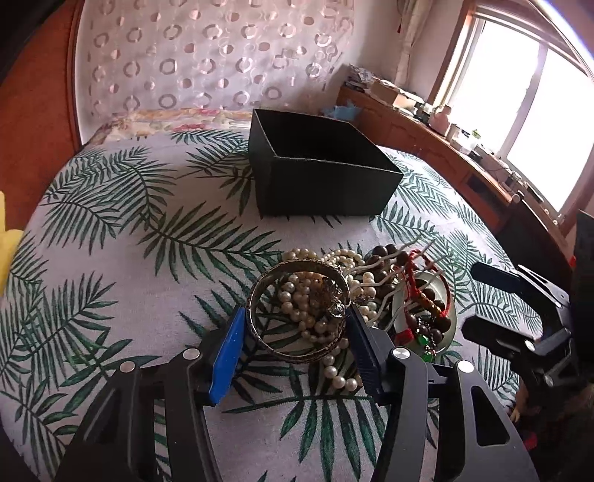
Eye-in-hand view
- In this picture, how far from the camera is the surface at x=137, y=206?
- 16.5 centimeters
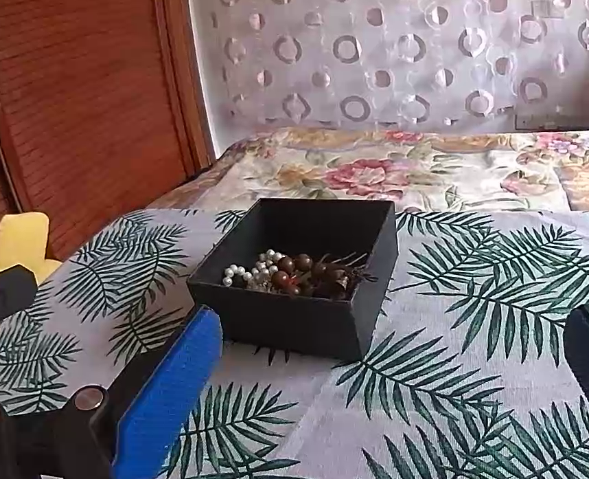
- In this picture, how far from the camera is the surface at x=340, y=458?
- 21.8 centimeters
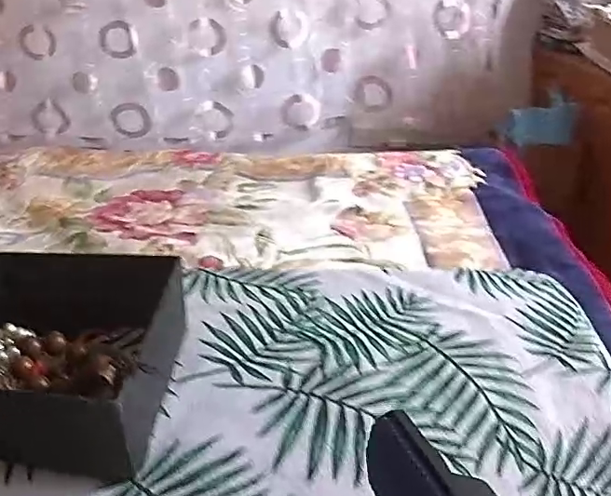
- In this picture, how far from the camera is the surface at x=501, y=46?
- 203.3 centimeters
